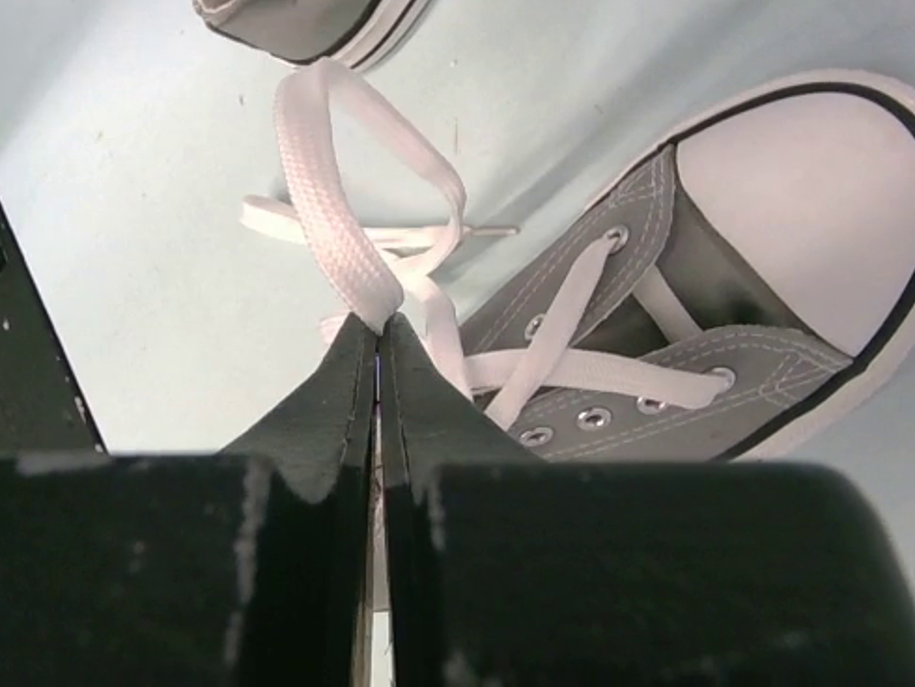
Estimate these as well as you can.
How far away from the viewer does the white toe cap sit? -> It's roughly 18.2 centimetres from the lens.
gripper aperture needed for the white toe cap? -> It measures about 5.7 centimetres.
